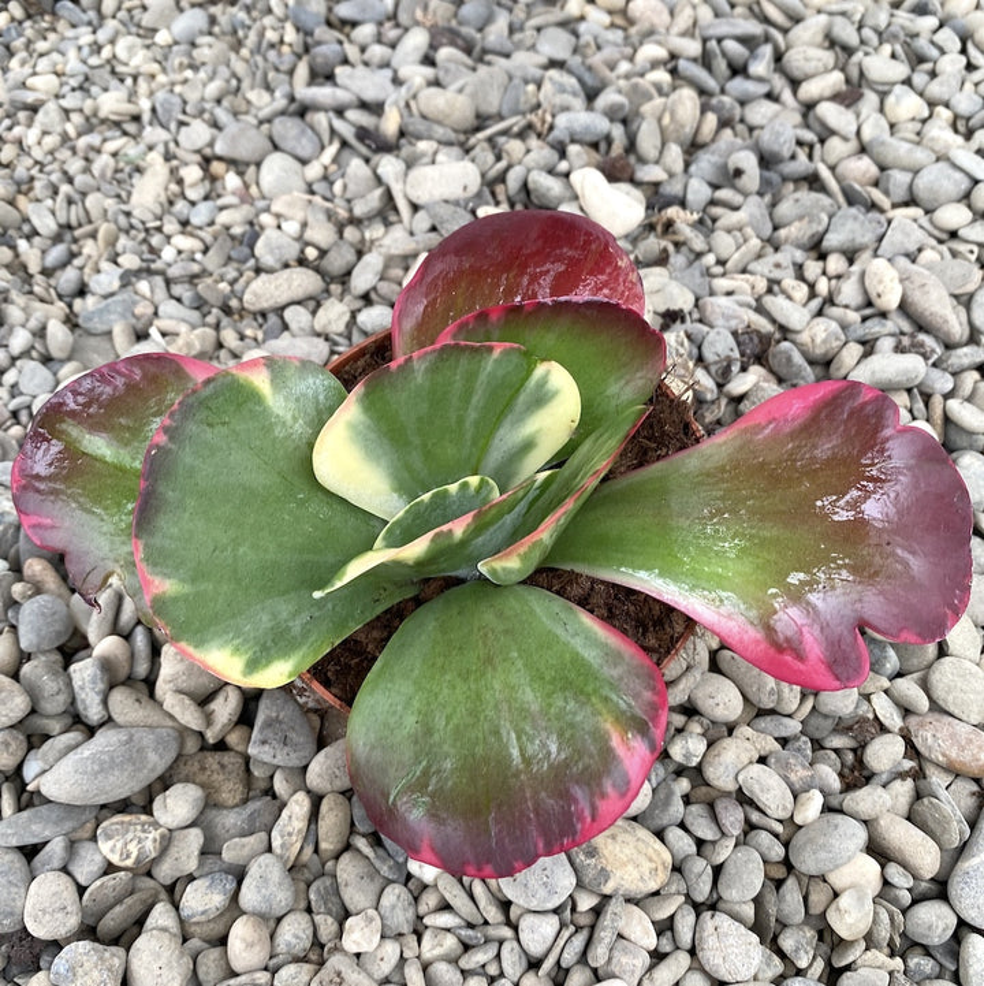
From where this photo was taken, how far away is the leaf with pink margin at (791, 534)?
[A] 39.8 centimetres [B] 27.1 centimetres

[A]

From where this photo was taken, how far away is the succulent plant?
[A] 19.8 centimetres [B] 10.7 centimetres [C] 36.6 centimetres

[C]

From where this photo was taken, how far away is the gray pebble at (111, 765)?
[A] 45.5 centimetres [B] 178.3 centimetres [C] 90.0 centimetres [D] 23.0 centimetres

[A]

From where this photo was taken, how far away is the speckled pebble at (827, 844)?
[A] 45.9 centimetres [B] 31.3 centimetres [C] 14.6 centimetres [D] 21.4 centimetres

[A]

